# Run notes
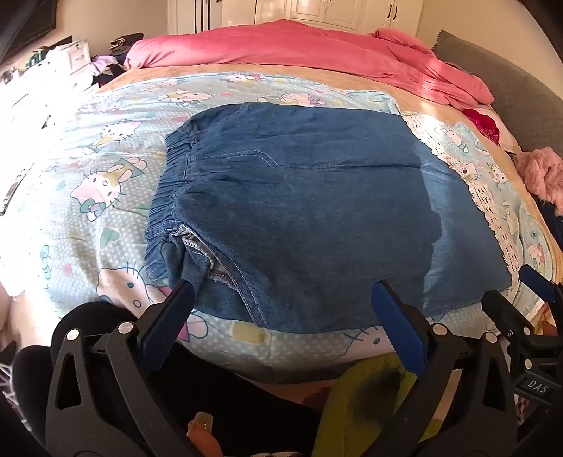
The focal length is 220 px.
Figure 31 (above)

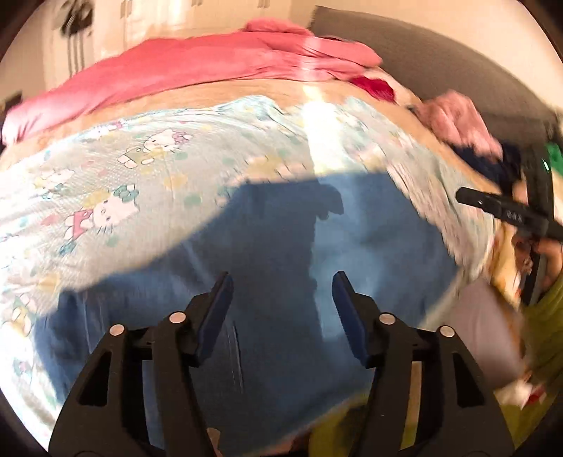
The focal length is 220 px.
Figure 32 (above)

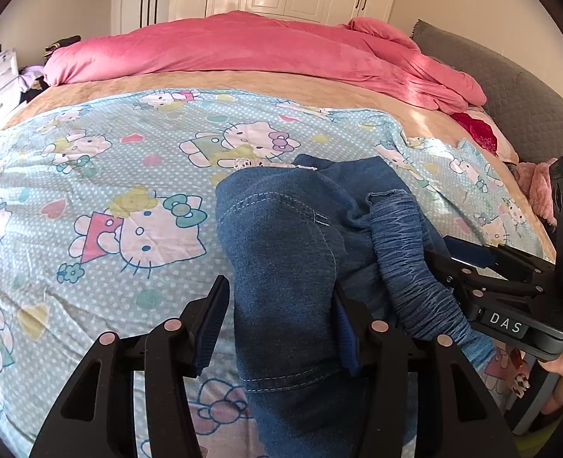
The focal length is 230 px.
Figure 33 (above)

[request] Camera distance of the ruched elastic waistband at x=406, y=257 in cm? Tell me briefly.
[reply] Around 11.7cm.
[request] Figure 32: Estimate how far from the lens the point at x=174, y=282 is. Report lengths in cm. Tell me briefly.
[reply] Its depth is about 16.0cm.
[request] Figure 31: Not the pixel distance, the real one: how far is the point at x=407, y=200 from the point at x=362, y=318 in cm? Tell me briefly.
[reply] Approximately 14.9cm.
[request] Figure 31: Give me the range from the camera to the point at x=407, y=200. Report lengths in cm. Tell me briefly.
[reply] About 22.1cm.
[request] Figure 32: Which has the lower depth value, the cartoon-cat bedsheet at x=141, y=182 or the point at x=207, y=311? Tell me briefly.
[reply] Going with the point at x=207, y=311.
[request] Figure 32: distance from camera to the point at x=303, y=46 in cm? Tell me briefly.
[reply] Close to 80.9cm.
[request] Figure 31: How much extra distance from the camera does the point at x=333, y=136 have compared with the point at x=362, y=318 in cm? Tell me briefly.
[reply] That's about 14.0cm.
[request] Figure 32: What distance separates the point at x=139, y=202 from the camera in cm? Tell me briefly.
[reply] It's 22.6cm away.
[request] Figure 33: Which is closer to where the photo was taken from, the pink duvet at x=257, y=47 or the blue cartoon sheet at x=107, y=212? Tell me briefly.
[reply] The blue cartoon sheet is the nearer one.
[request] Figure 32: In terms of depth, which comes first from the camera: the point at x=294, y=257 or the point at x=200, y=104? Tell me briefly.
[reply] The nearer one is the point at x=294, y=257.
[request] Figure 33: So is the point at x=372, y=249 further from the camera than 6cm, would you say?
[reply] yes
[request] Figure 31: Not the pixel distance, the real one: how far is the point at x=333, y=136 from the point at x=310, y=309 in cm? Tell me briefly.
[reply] Close to 24.1cm.
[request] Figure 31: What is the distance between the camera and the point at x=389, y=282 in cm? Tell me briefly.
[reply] Roughly 16.6cm from the viewpoint.
